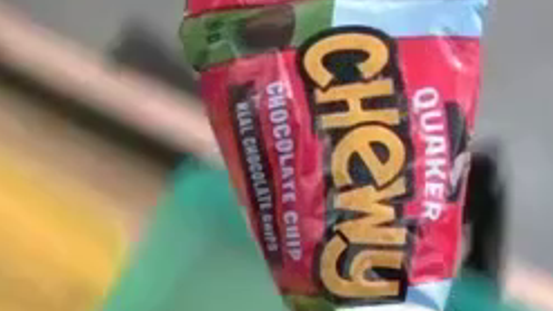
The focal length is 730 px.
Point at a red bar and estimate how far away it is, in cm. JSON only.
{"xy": [343, 137], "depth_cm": 8.3}
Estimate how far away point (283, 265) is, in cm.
8.5
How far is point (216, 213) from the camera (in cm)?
32.9
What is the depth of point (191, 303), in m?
0.360
